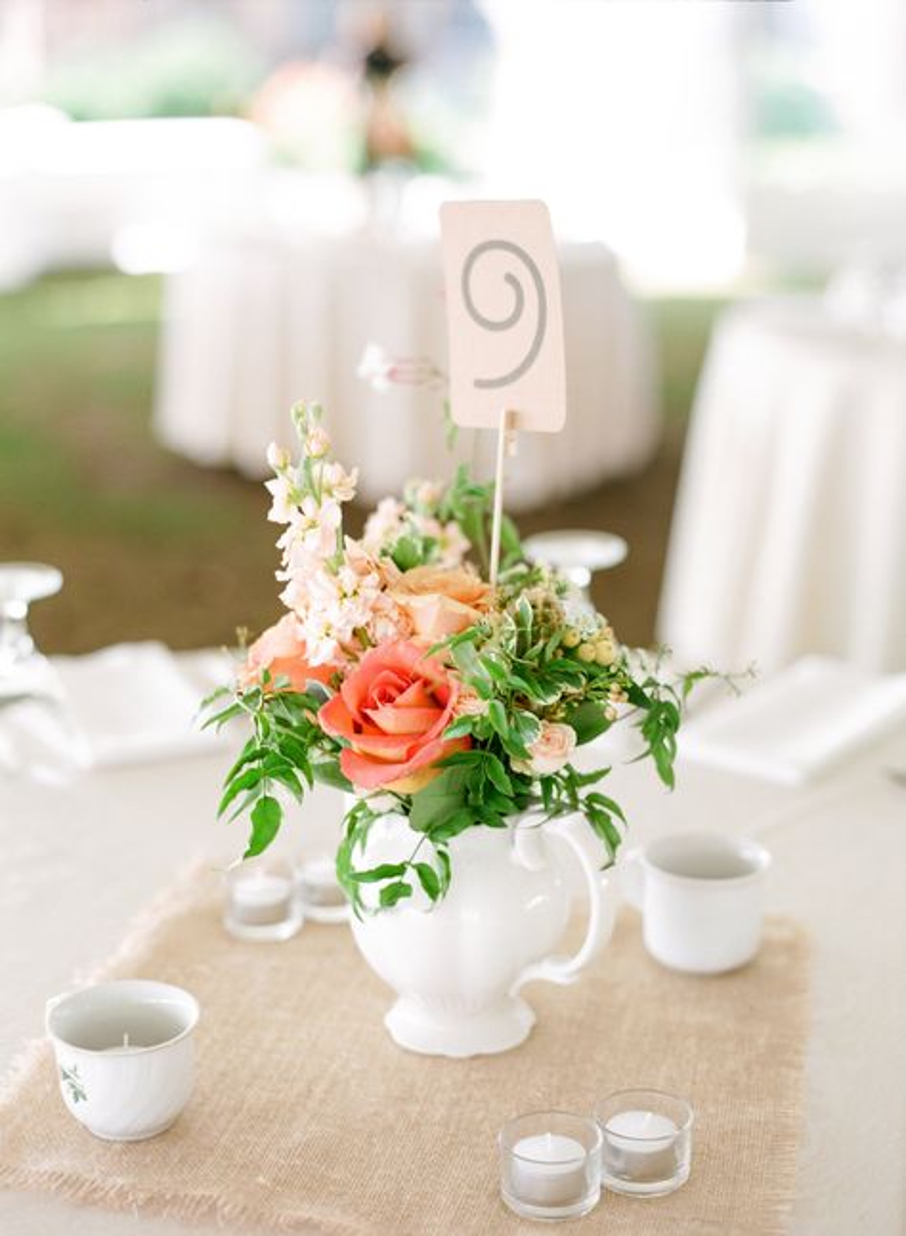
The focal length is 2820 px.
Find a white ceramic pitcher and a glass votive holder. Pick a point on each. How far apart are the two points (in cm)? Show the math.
White ceramic pitcher: at (482, 931), depth ≈ 159.9 cm
Glass votive holder: at (645, 1143), depth ≈ 149.1 cm
Gap across the image ≈ 13.1 cm
Depth gap = 159.9 − 149.1 = 10.8 cm
Distance = √(gap across the image² + depth gap²) = √(13.1² + 10.8²) = 17.0 cm
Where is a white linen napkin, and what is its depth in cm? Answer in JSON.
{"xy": [130, 705], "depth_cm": 223.7}
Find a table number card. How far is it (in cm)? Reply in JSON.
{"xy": [503, 316], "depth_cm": 161.0}
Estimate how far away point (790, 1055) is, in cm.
164.7
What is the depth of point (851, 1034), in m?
1.68
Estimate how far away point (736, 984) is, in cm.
173.9
